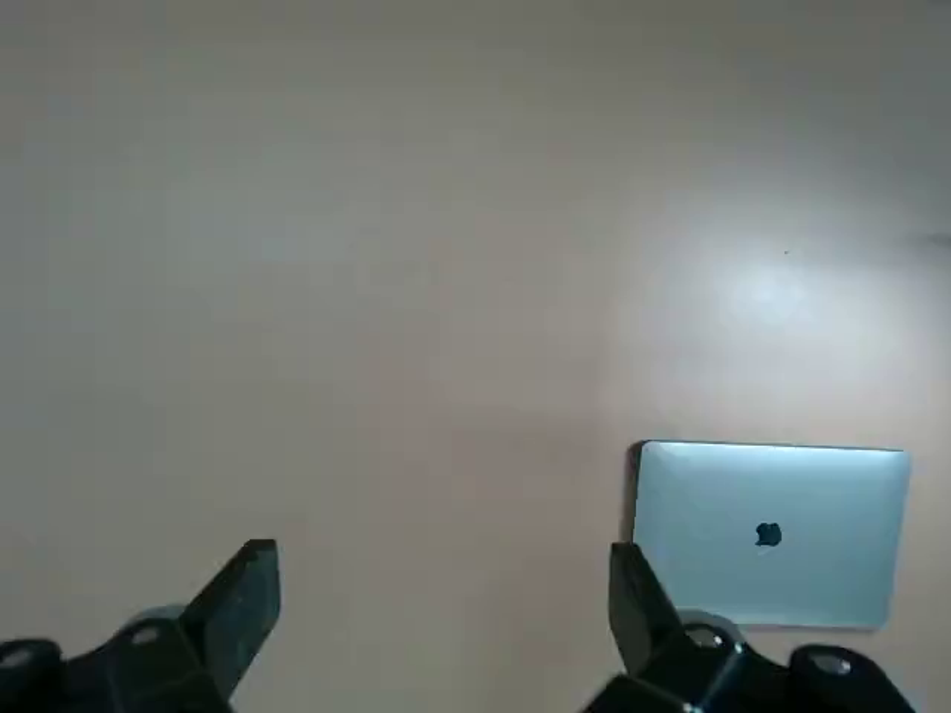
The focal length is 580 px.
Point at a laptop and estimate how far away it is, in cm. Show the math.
Location: (777, 535)
Edge pixels: (633, 529), (897, 540)
Size in pixels = sqrt((897 - 633)^2 + (540 - 529)^2) = 264 px
True size ≈ 29.9 cm
Distance = focal length * true size / size in pixels = 580 * 29.9 / 264 = 65.7 cm
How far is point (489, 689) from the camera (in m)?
0.67
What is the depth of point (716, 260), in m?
0.61
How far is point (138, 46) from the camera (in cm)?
57.6
